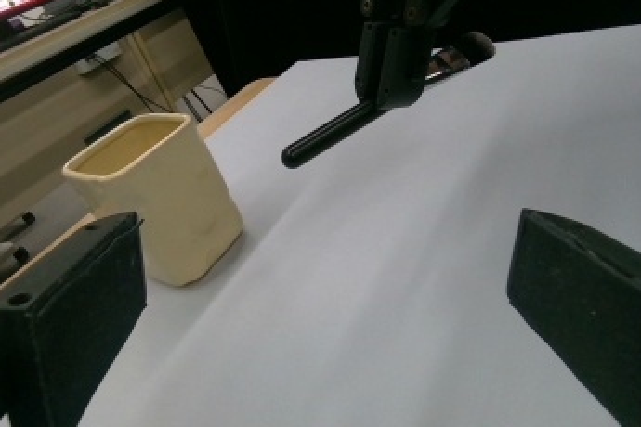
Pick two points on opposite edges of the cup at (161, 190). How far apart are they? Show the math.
Real size ≈ 13.0 cm
Opposite edges: (113, 128), (215, 261)
Size in pixels = √((215 - 113)² + (261 - 128)²) = 168 px
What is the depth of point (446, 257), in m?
0.255
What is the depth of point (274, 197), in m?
0.370
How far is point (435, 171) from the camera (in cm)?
32.6
